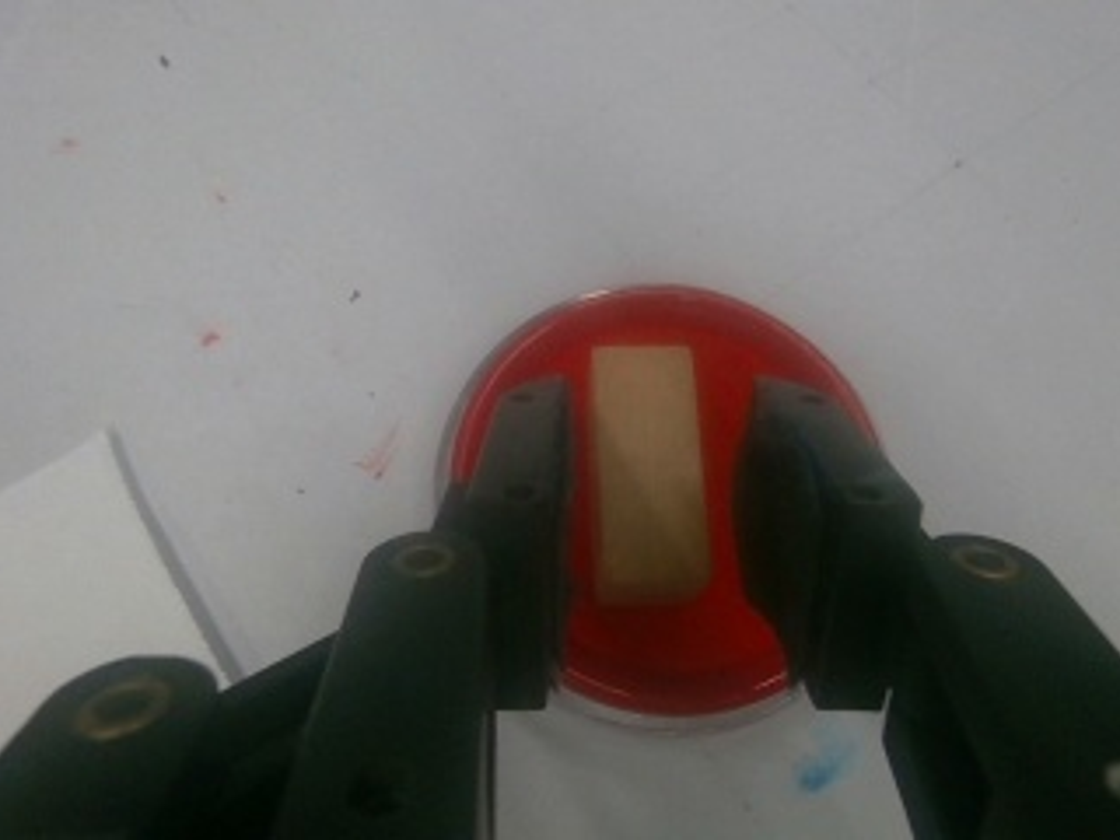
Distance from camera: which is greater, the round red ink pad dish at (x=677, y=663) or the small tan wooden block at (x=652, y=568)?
For the round red ink pad dish at (x=677, y=663) versus the small tan wooden block at (x=652, y=568), the deeper object is the round red ink pad dish.
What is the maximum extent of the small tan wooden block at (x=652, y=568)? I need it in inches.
The object referred to as the small tan wooden block at (x=652, y=568) is roughly 1.3 inches long.
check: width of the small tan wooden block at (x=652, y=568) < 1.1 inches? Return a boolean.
True
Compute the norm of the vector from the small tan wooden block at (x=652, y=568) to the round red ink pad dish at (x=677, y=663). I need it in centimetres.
The straight-line distance between the small tan wooden block at (x=652, y=568) and the round red ink pad dish at (x=677, y=663) is 3.2 centimetres.
